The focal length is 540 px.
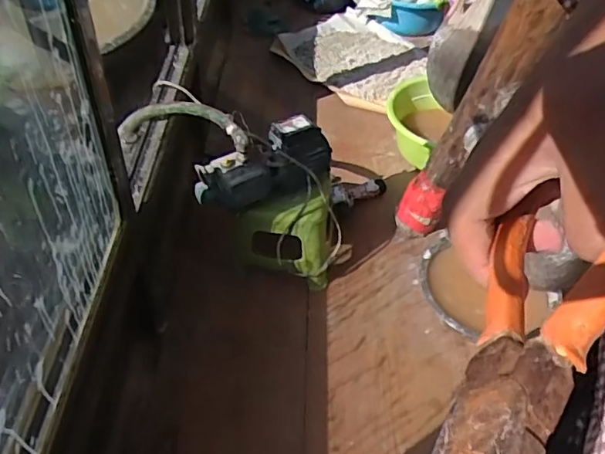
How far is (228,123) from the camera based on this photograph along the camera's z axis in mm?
1397

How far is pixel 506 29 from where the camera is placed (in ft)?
4.100

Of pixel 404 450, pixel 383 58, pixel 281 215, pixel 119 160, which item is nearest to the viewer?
pixel 119 160

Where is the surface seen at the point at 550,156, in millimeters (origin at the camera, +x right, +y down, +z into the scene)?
(85, -24, 186)

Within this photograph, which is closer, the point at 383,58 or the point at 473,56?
the point at 473,56

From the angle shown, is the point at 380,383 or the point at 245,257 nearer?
the point at 380,383

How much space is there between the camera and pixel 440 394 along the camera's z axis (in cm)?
142.5

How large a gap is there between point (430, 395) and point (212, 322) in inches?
24.34

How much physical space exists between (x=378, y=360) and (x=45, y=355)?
2.818 feet

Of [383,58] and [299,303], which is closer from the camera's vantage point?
[299,303]

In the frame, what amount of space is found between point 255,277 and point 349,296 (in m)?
0.290

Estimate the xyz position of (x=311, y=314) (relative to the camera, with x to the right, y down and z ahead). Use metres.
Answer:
(0.026, 0.254, 1.573)

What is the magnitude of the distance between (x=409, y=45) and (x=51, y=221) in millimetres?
2180

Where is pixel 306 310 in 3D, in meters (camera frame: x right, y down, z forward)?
(0.012, 0.240, 1.573)

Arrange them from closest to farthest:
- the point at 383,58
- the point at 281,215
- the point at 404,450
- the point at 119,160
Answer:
the point at 119,160
the point at 404,450
the point at 281,215
the point at 383,58

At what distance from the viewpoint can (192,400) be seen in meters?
1.399

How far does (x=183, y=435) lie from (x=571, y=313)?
133.0 centimetres

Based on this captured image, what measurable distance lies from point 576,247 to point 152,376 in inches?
54.03

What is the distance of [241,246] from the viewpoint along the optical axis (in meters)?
1.567

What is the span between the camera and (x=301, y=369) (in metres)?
1.483

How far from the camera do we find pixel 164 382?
1.410m

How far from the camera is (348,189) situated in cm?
187.9

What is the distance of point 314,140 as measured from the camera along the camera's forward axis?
1459mm
